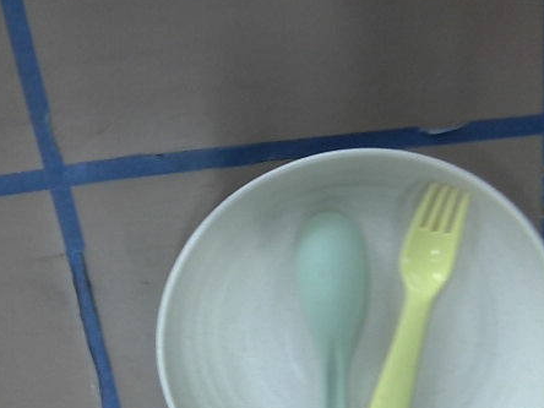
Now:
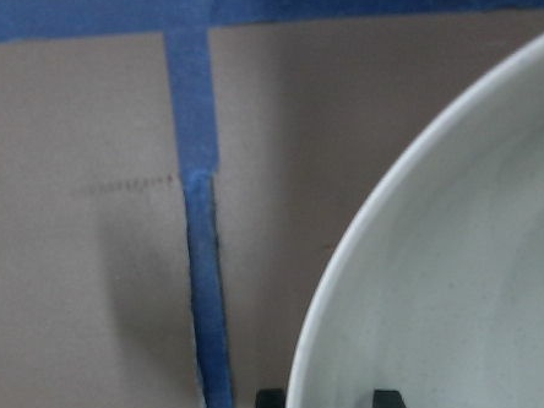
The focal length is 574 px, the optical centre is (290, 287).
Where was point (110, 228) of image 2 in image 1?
[35, 280]
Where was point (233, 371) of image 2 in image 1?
[106, 348]
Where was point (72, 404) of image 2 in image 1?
[26, 368]
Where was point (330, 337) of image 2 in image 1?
[150, 328]
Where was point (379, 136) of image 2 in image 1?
[161, 229]
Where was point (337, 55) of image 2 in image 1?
[135, 194]
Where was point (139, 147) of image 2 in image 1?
[45, 241]
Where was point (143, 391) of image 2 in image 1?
[61, 360]
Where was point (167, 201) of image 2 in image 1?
[62, 265]
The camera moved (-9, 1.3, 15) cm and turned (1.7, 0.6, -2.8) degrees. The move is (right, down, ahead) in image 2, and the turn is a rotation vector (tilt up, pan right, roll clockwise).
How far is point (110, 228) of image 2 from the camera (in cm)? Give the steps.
In image 1: (35, 280)
Lens distortion: small
Corrected for the turn = (35, 280) rotated by (-1.7, -0.6, 2.8) degrees = (28, 284)
Parallax in x = 28 - 110 = -82 px
Pixels from centre = 28 - 290 = -262 px
Depth = (focal length * move right - pixels from centre * move ahead) / parallax = (574 * (-9) - (-262) * 15) / (-82) = (-5166 - (-3930)) / (-82) = -1236 / (-82) = 15.1 cm
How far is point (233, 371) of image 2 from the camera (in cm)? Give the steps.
In image 1: (106, 348)
Lens distortion: small
Corrected for the turn = (106, 348) rotated by (-1.7, -0.6, 2.8) degrees = (96, 356)
Parallax in x = 96 - 233 = -137 px
Pixels from centre = 96 - 290 = -194 px
Depth = (focal length * move right - pixels from centre * move ahead) / parallax = (574 * (-9) - (-194) * 15) / (-137) = (-5166 - (-2910)) / (-137) = -2256 / (-137) = 16.5 cm
